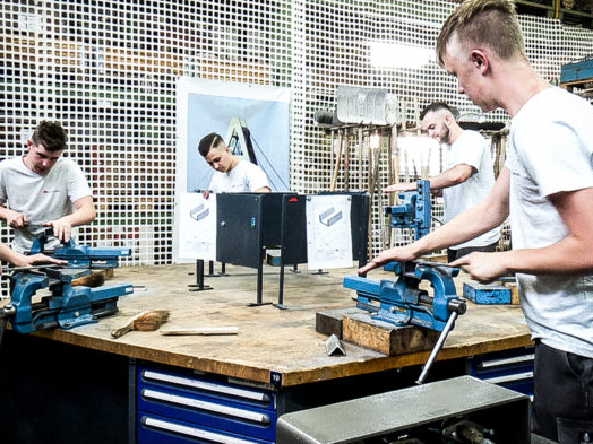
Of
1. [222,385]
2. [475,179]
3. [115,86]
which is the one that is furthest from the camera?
[115,86]

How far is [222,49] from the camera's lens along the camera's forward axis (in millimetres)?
5206

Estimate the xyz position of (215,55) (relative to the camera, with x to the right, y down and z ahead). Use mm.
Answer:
(-770, -1579, 5177)

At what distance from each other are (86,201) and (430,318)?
8.20 feet

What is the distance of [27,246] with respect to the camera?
337 centimetres

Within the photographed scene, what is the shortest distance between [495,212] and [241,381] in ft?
3.37

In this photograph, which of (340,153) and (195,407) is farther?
(340,153)

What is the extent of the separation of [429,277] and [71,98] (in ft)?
12.9

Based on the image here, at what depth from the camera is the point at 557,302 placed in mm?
1383

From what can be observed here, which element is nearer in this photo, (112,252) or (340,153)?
(112,252)

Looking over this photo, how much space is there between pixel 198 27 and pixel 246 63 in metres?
0.55

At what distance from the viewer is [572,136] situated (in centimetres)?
126

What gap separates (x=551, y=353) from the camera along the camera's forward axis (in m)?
1.41

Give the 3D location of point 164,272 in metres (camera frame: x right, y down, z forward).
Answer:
(-0.96, 0.37, 3.92)

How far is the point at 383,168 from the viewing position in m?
6.17

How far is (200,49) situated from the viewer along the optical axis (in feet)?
16.8

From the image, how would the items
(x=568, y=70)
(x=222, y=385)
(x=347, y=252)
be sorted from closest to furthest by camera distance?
(x=222, y=385), (x=347, y=252), (x=568, y=70)

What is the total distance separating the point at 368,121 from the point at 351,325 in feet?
11.9

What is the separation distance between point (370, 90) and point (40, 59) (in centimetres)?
299

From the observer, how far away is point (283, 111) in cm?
548

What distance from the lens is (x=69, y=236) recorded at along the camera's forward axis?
118 inches

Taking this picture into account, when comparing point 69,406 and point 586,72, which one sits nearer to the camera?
point 69,406

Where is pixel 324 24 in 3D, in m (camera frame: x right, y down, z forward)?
(0.29, -2.07, 5.72)
